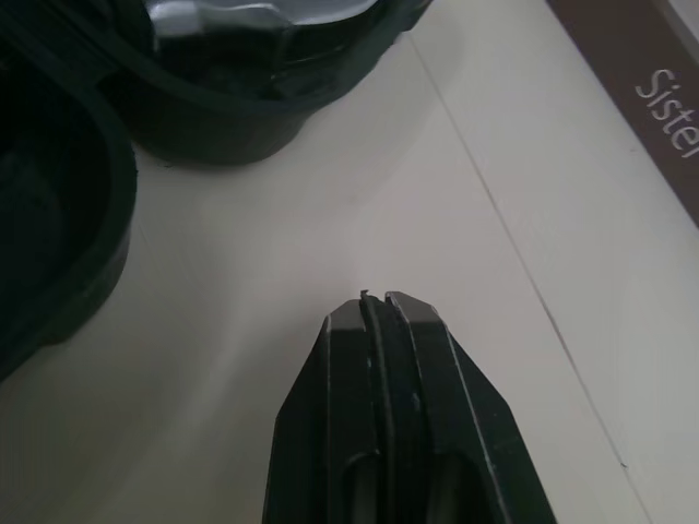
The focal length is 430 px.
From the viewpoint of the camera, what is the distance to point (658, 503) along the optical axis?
138 mm

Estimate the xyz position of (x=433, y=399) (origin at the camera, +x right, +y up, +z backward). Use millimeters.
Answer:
(12, -19, -60)

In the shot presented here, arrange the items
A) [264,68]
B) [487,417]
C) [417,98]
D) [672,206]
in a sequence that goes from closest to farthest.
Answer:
[487,417], [264,68], [417,98], [672,206]

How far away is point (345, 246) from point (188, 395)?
57mm

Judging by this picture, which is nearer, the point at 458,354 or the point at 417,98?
the point at 458,354

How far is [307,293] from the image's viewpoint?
111 millimetres

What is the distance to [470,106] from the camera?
178mm

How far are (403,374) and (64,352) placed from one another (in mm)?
68

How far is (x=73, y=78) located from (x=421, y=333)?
8.0 cm

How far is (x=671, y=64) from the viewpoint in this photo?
19.3 cm

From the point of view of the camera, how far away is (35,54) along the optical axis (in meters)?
0.080

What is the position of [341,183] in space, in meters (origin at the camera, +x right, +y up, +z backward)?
(-0.003, 0.024, -0.131)

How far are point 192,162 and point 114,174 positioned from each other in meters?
0.038

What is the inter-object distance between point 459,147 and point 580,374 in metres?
0.093

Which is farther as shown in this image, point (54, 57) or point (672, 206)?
point (672, 206)

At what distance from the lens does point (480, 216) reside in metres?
0.156

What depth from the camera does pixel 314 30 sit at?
0.370 feet

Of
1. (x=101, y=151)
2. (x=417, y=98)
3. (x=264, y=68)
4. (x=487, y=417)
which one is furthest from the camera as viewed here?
(x=417, y=98)

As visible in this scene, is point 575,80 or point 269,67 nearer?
point 269,67

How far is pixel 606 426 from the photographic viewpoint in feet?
0.468

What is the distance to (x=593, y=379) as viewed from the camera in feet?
0.486

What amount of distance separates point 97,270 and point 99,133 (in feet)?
0.089

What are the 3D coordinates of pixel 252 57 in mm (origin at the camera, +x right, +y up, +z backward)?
(-25, 52, -109)
